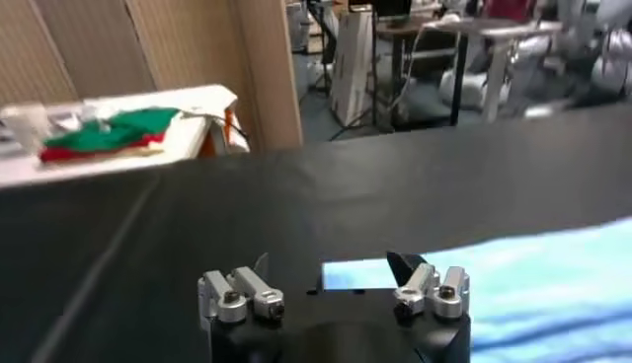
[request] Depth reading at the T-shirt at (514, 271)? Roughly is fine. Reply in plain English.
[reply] The camera is separated from the T-shirt at (514, 271) by 31 centimeters.
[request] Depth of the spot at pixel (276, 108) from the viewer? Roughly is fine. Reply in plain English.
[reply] In this image, the depth of the spot at pixel (276, 108) is roughly 167 centimeters.
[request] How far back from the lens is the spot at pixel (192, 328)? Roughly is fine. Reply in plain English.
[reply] The camera sees the spot at pixel (192, 328) at a depth of 30 centimeters.
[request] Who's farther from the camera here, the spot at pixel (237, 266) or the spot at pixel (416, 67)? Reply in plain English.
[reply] Between the spot at pixel (416, 67) and the spot at pixel (237, 266), the one that lies farther from the camera is the spot at pixel (416, 67).
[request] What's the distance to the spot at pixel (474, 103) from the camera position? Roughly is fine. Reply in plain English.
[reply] The photo places the spot at pixel (474, 103) at a depth of 273 centimeters.
